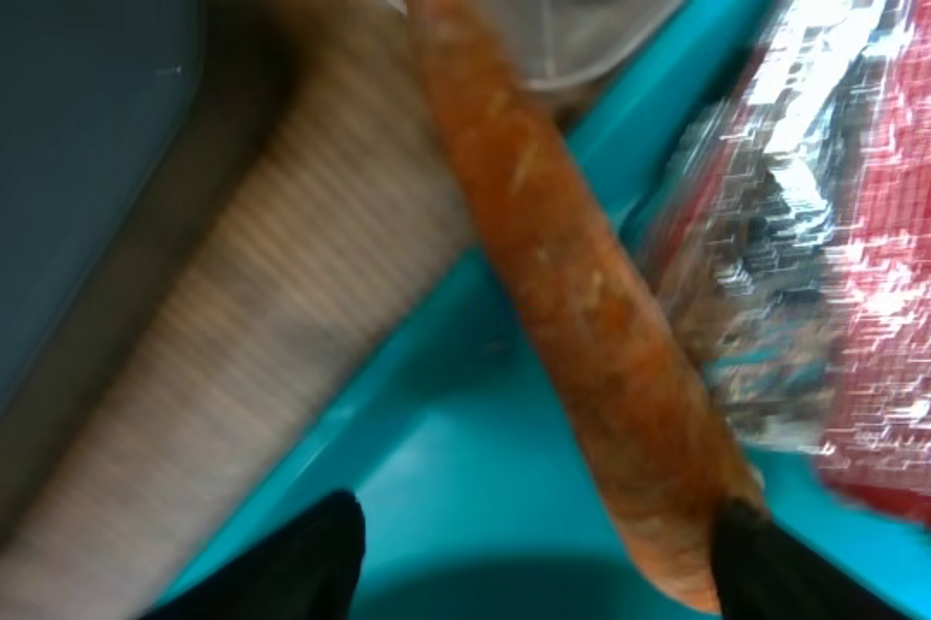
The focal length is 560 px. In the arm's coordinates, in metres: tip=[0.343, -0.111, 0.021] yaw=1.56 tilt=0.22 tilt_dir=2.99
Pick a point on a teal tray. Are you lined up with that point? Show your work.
Teal tray: pixel (443, 438)
Spot straight below the gripper: (531, 434)
Offset right in the image ≈ -0.019 m
Offset up in the image ≈ -0.001 m
Image right, in the arm's axes = (cos(yaw), sin(yaw)) = (cos(1.56), sin(1.56)) = (0.011, 1.000)
Image up, in the arm's axes = (-sin(yaw), cos(yaw)) = (-1.000, 0.011)
Move = offset right × image right + offset up × image up = -0.019 × (0.011, 1.000) + (-0.001) × (-1.000, 0.011) = (0.001, -0.019) m
Goal = tip + move = (0.343, -0.111) + (0.001, -0.019) = (0.344, -0.130) m
Distance to move = √(0.001² + (-0.019)²) = 0.019 m
Lined up (within 0.02 m)? 0.019 < 0.02, so yes
